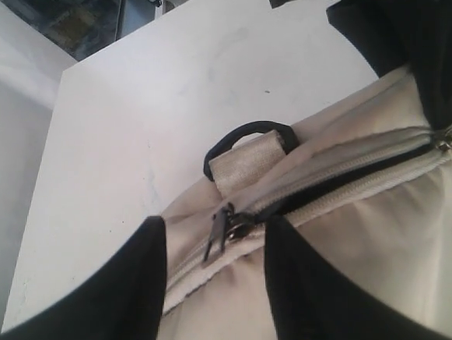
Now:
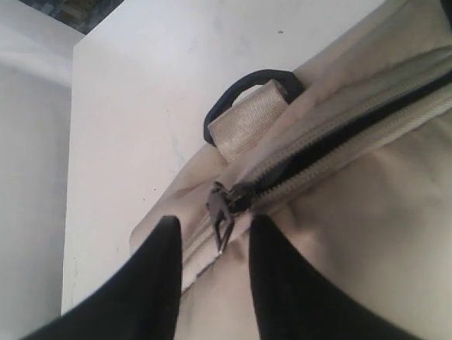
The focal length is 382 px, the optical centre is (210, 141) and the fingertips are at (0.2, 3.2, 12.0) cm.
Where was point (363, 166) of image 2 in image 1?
[345, 213]
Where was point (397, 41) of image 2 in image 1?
[382, 115]
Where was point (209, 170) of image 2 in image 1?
[203, 202]
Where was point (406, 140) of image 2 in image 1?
[381, 197]
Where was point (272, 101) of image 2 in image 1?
[271, 148]
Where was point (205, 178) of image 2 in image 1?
[199, 209]
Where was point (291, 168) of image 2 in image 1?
[285, 206]
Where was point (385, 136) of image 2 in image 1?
[366, 190]
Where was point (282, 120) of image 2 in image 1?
[281, 165]
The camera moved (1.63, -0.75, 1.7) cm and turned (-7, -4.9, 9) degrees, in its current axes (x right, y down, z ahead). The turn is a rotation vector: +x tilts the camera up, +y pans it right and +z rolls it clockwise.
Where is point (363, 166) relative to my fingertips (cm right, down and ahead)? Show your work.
Match in image 1: (345, 213)
Lens distortion: small
With the camera's turn undone = (345, 213) rotated by (7, 4.9, -9) degrees = (387, 142)
Parallax in x = 387 - 363 = 24 px
Pixels from centre = 387 - 210 = 177 px
Depth = (focal length · move right - pixels from centre · move ahead) / parallax = (382 · 1.63 - 177 · 1.7) / 24 = (622.66 - 300.9) / 24 = 321.76 / 24 = 13.4 cm
Right of the camera = (x - centre x) · depth / focal length = (363 - 210) · 13.4 / 382 = 5.4 cm
Down from the camera = (y - centre y) · depth / focal length = (166 - 141) · 13.4 / 382 = 0.9 cm
From the fingertips = (right, down, depth) - fingertips = (5.4, 0.9, 13.4) - (0.2, 3.2, 12.0) = (5.2, -2.3, 1.4) cm
Between the fingers? no
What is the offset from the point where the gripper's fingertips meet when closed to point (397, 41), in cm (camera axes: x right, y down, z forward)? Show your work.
Match in image 1: (382, 115)
Lens distortion: small
With the camera's turn undone = (382, 115) rotated by (7, 4.9, -9) degrees = (417, 34)
Parallax in x = 417 - 397 = 20 px
Pixels from centre = 417 - 210 = 207 px
Depth = (focal length · move right - pixels from centre · move ahead) / parallax = (382 · 1.63 - 207 · 1.7) / 20 = (622.66 - 351.9) / 20 = 270.76 / 20 = 13.5 cm
Right of the camera = (x - centre x) · depth / focal length = (397 - 210) · 13.5 / 382 = 6.6 cm
Down from the camera = (y - centre y) · depth / focal length = (41 - 141) · 13.5 / 382 = -3.5 cm
From the fingertips = (right, down, depth) - fingertips = (6.6, -3.5, 13.5) - (0.2, 3.2, 12.0) = (6.4, -6.7, 1.5) cm
Between the fingers? no
